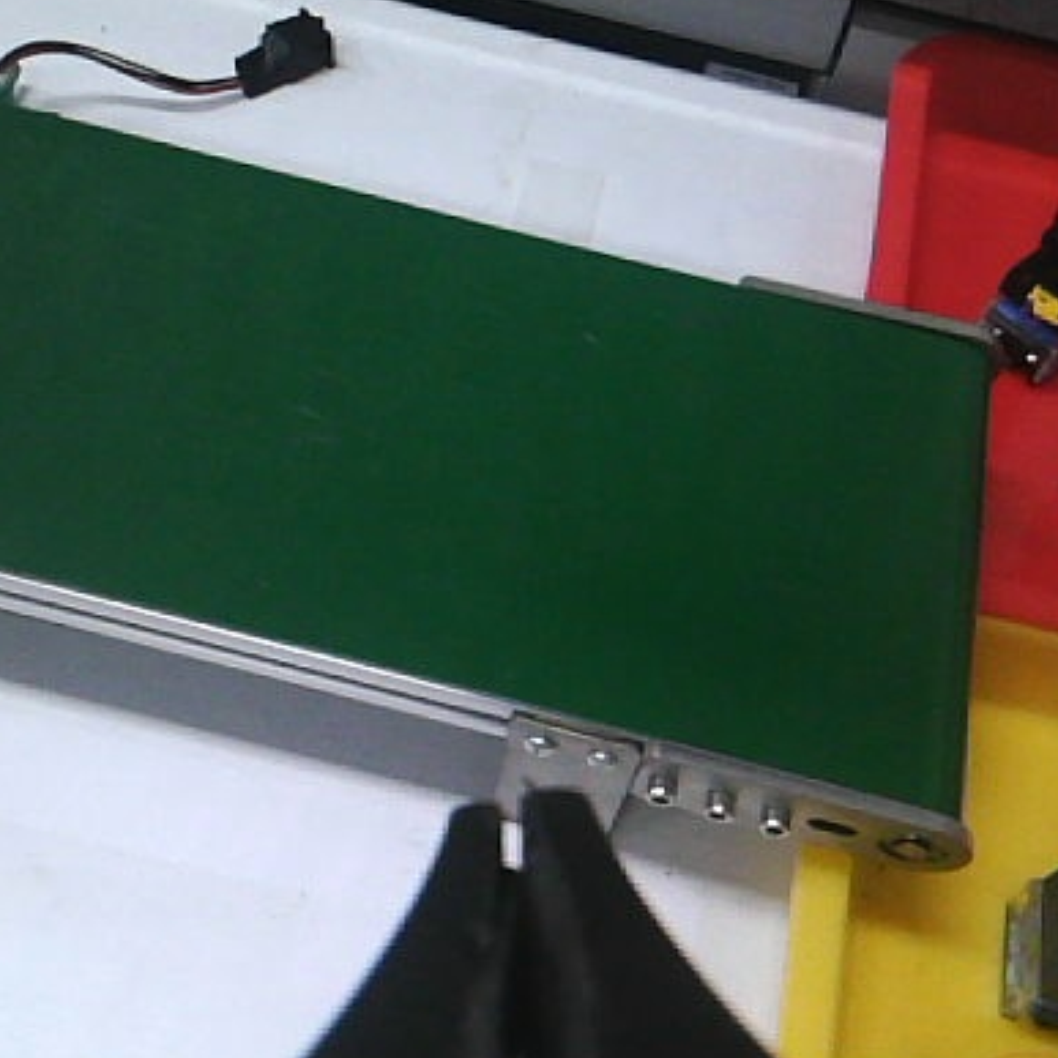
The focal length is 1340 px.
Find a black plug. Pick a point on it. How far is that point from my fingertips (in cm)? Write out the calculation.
Where the fingertips would meet: pixel (542, 907), depth ≈ 11.7 cm
Black plug: pixel (293, 50), depth ≈ 51.8 cm
Ahead = object depth - fingertip depth = 51.8 - 11.7 = 40.1 cm
Right of the fingertips ≈ -8.5 cm
Down from the fingertips ≈ -21.8 cm
Distance = √(ahead² + right² + down²) = √(40.1² + (-8.5)² + (-21.8)²) = 46.4 cm
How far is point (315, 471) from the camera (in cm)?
35.4
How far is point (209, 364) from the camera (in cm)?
36.7
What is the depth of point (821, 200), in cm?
51.5
